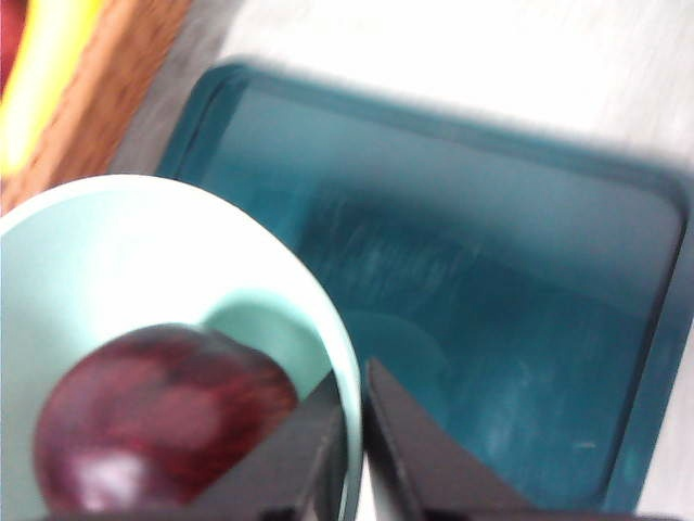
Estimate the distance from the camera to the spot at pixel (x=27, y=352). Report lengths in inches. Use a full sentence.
Measured from the camera, the spot at pixel (x=27, y=352) is 5.2 inches away.

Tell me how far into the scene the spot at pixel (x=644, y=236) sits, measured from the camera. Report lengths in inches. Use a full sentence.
In camera coordinates, the spot at pixel (x=644, y=236) has a depth of 8.3 inches.

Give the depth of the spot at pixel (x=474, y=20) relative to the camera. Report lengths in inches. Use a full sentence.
The spot at pixel (x=474, y=20) is at a depth of 9.9 inches.

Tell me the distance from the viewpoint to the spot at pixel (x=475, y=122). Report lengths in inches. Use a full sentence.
The spot at pixel (x=475, y=122) lies at roughly 9.4 inches from the camera.

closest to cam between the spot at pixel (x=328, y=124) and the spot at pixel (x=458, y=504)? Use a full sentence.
In the comparison between the spot at pixel (x=328, y=124) and the spot at pixel (x=458, y=504), the closer to the camera is the spot at pixel (x=458, y=504).

